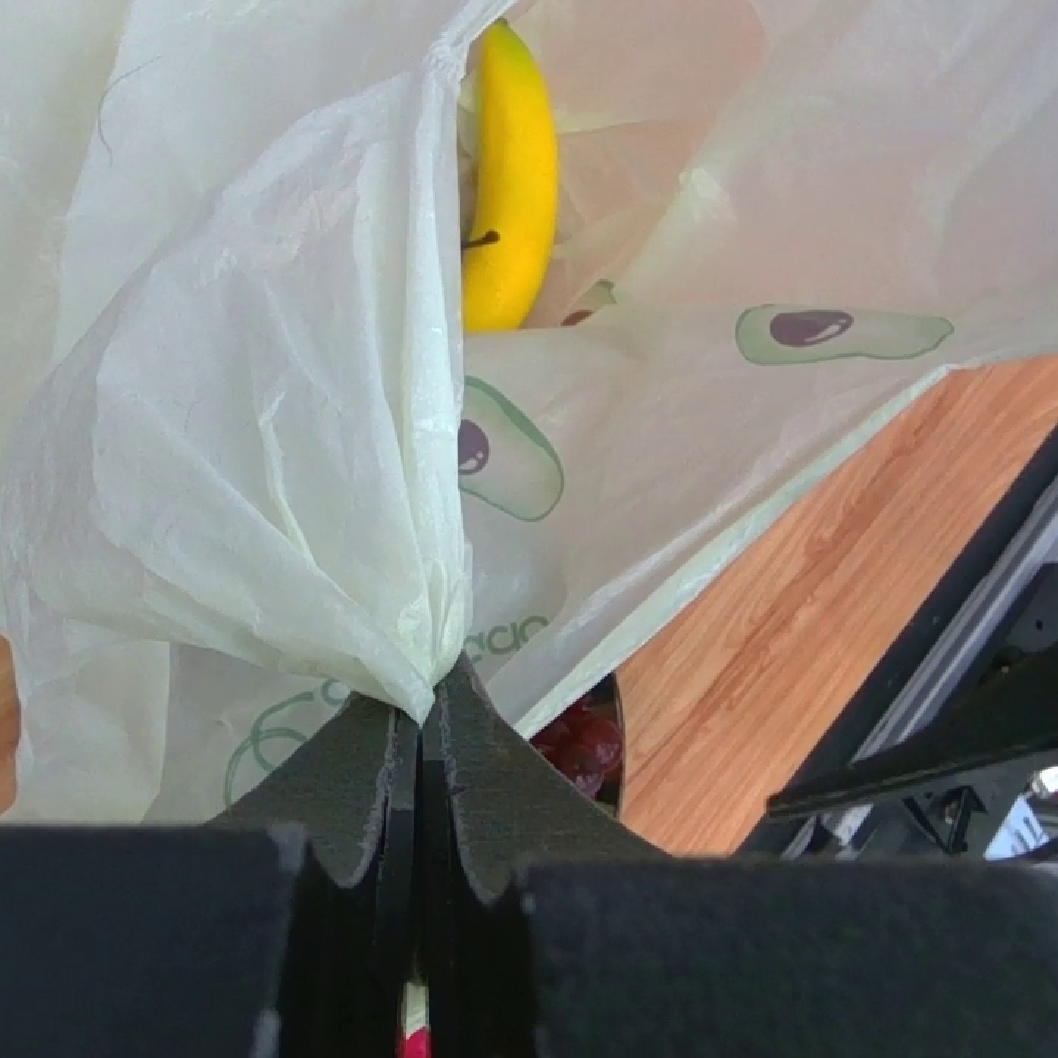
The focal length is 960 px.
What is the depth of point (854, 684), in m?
0.507
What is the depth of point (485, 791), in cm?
8.9
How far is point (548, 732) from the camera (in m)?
0.361
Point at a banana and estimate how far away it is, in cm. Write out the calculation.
Position in the image: (513, 218)
Edge pixels: (477, 174), (557, 181)
Size in pixels = √((557 − 477)² + (181 − 174)²) = 80 px
Real size ≈ 3.4 cm
Depth = focal length × real size / size in pixels = 960 × 3.4 / 80 = 40.8 cm
